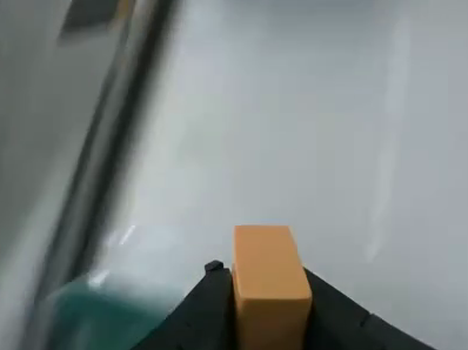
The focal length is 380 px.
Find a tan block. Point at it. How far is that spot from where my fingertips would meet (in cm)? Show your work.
Where the fingertips would meet: pixel (260, 281), depth ≈ 11.0 cm
Tan block: pixel (271, 283), depth ≈ 8.1 cm
Ahead = object depth − fingertip depth = 8.1 − 11.0 = -2.9 cm
Right of the fingertips ≈ -0.1 cm
Down from the fingertips ≈ -0.5 cm
Total distance = √(ahead² + right² + down²) = √((-2.9)² + (-0.1)² + (-0.5)²) = 2.9 cm
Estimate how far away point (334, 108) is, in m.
0.30
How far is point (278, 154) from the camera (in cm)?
30.6
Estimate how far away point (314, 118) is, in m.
0.30
